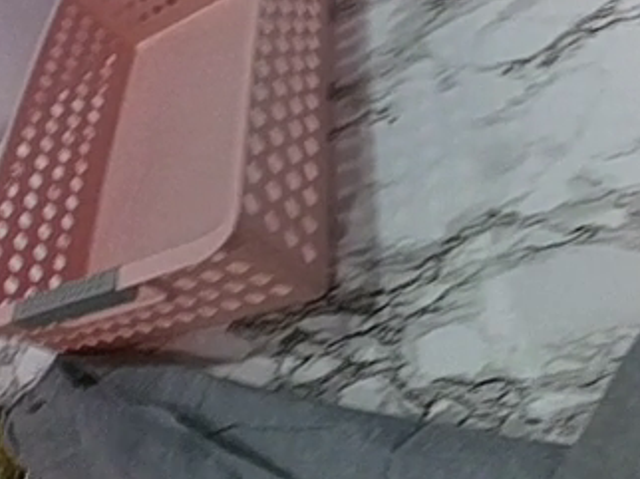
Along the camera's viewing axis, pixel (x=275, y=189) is 293 mm out.
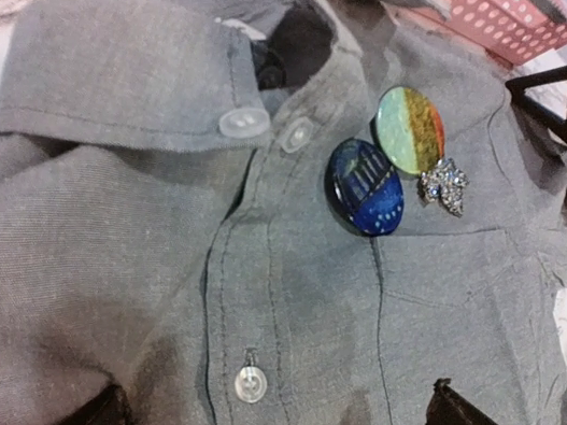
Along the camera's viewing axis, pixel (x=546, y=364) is 182 mm out.
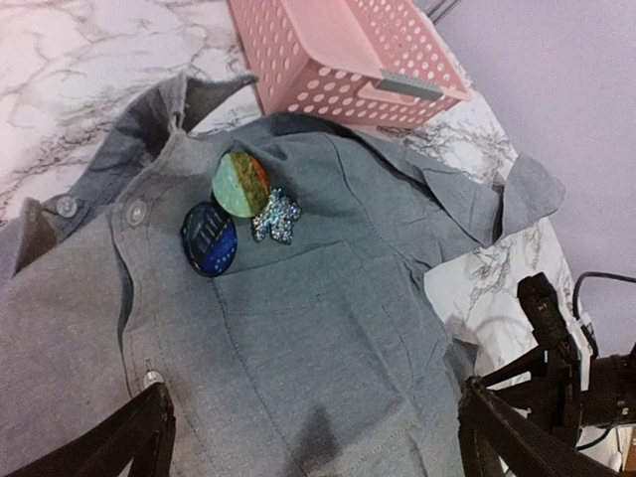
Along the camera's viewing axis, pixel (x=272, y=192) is 230 mm out.
